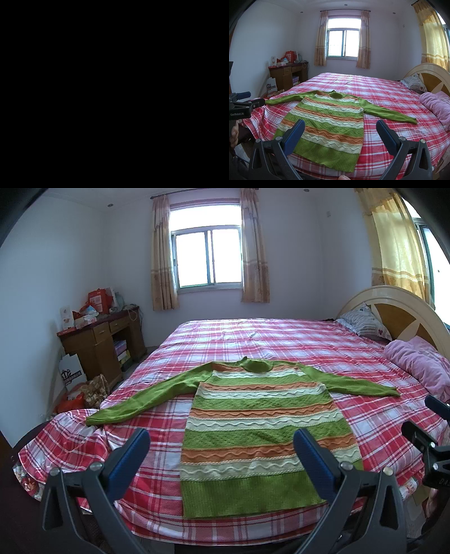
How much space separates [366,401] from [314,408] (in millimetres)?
220

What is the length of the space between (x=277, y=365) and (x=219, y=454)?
44.3 centimetres

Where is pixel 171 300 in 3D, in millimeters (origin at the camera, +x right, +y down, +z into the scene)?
(-652, -1084, 2100)

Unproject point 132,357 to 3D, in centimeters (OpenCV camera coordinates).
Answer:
(-122.4, -31.6, 218.1)

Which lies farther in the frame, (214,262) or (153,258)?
(214,262)

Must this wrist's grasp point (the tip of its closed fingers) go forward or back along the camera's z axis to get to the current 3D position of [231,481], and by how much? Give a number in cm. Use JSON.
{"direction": "forward", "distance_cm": 14.5}

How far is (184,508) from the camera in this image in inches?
9.35

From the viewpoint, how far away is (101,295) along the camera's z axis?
162.8 cm

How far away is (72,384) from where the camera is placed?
1347 millimetres

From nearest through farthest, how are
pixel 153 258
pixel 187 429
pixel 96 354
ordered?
pixel 187 429 → pixel 96 354 → pixel 153 258

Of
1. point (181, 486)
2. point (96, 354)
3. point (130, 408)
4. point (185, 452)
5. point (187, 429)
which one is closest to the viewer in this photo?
point (181, 486)

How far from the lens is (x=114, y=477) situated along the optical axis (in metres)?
0.063

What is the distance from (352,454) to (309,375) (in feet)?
1.135

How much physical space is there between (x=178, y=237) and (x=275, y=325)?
200.0 centimetres

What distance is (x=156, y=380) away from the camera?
1.888 ft

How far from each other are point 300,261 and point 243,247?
2.745 ft

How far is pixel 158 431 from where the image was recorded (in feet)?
1.243

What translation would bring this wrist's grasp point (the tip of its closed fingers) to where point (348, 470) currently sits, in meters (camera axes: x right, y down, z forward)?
(0.063, 0.009, -0.073)

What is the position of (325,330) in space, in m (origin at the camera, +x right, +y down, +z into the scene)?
(0.863, -0.401, 1.176)

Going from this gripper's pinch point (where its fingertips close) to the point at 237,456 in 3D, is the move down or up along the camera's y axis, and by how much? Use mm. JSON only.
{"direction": "down", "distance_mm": 117}

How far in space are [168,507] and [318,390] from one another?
0.505 meters

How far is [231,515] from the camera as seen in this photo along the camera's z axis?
22.9 cm

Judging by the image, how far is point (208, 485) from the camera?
272mm

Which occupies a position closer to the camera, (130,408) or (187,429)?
(187,429)

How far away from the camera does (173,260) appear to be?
1.937 m

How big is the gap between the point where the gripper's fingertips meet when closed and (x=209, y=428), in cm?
26.5
